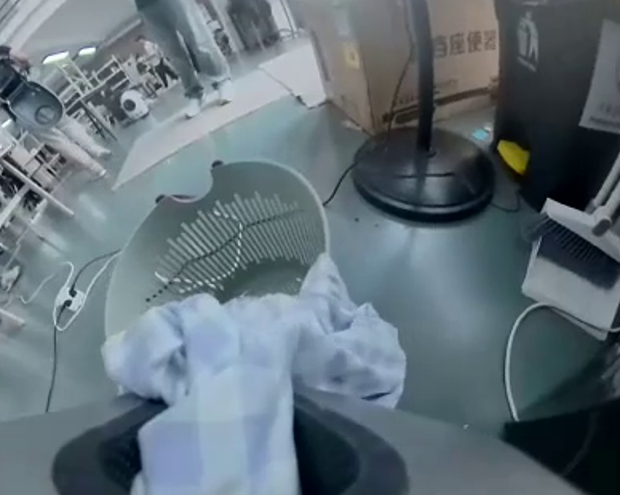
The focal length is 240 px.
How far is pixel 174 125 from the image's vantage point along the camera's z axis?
167.2cm

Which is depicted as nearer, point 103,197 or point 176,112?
point 103,197

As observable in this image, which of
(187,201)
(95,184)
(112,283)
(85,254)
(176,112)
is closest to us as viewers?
(112,283)

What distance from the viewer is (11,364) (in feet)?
1.625

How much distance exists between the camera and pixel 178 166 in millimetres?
1141

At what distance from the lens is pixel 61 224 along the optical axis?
1279mm

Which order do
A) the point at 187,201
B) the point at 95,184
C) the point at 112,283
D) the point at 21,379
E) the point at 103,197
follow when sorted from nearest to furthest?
the point at 112,283 → the point at 187,201 → the point at 21,379 → the point at 103,197 → the point at 95,184

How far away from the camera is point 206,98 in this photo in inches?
66.94

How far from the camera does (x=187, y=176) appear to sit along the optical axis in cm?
103.8

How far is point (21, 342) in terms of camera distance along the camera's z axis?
578mm

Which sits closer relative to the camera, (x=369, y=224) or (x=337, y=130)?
(x=369, y=224)

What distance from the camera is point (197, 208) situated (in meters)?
0.399

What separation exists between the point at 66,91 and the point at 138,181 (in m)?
4.153

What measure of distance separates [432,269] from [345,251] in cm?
19.4

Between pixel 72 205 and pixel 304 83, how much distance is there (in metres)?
2.126

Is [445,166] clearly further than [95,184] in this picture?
No

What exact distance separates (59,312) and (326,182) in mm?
1222

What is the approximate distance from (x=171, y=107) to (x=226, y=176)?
270.5 cm

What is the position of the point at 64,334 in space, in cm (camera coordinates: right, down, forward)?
(-92.7, 34.1, 57.7)

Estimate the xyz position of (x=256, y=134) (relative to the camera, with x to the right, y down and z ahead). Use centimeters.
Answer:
(-23.1, -54.6, 109.6)

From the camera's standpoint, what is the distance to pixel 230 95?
1595 millimetres

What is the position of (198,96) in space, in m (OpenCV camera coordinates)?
(-0.790, -1.226, 1.609)

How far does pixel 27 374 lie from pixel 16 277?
1.394m
